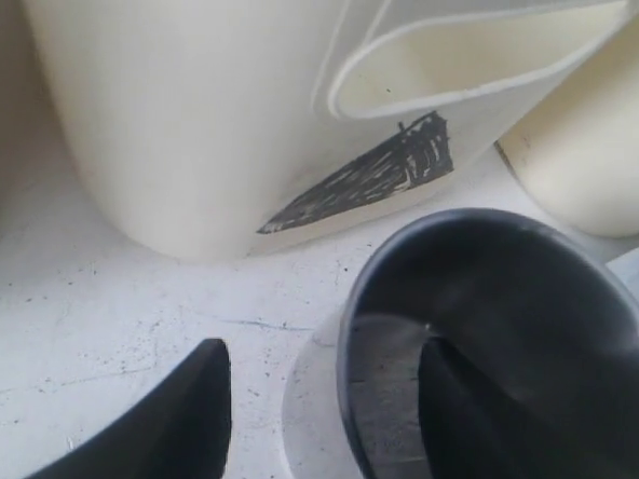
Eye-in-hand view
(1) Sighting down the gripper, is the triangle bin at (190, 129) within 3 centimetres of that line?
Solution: no
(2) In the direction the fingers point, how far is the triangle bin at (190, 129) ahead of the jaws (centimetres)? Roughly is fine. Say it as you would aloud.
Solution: one centimetre
